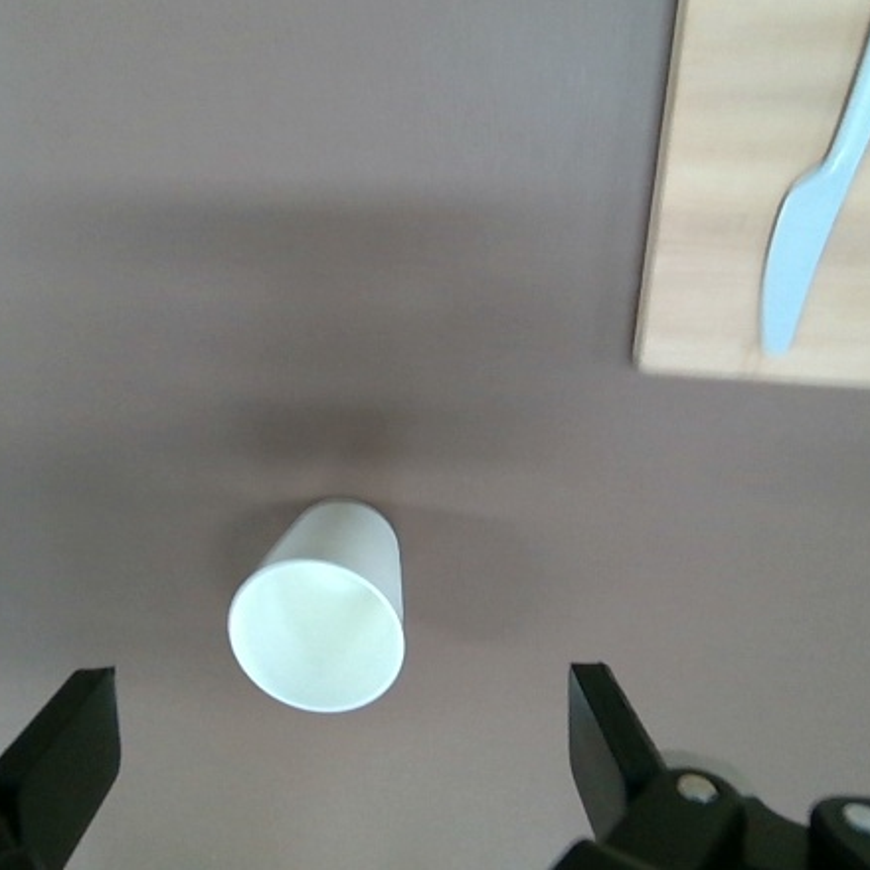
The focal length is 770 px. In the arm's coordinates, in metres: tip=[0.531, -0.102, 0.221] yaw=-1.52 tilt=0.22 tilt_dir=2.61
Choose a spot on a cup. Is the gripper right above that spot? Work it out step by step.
Cup: at (352, 643)
Where the gripper would land: (422, 387)
Gap right in the picture ≈ -0.026 m
Gap up in the picture ≈ -0.100 m
Picture right, in the arm's axes = (cos(yaw), sin(yaw)) = (cos(-1.52), sin(-1.52)) = (0.051, -0.999)
Picture up, in the arm's axes = (-sin(yaw), cos(yaw)) = (0.999, 0.051)
Move = gap right × picture right + gap up × picture up = -0.026 × (0.051, -0.999) + (-0.100) × (0.999, 0.051) = (-0.101, 0.021) m
New position = tip + move = (0.531, -0.102) + (-0.101, 0.021) = (0.430, -0.081) m
Length of the move = √((-0.101)² + 0.021²) = 0.103 m
Lined up (within 0.02 m)? 0.103 ≥ 0.02, so no
